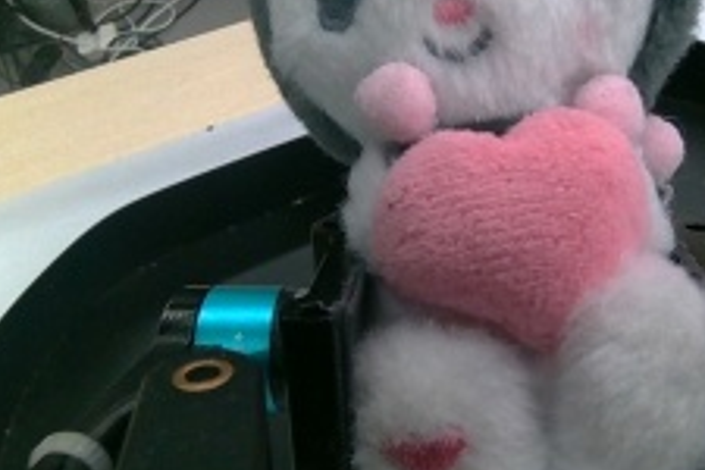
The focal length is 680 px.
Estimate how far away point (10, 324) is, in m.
0.194
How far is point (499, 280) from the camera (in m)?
0.074
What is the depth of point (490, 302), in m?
0.076
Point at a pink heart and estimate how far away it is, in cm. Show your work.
Position in the image: (512, 214)
Edges: (396, 164), (626, 257)
Apparent size = √((626 − 396)² + (257 − 164)²) = 248 px
Real size ≈ 2.8 cm
Depth = focal length × real size / apparent size = 680 × 2.8 / 248 = 7.7 cm
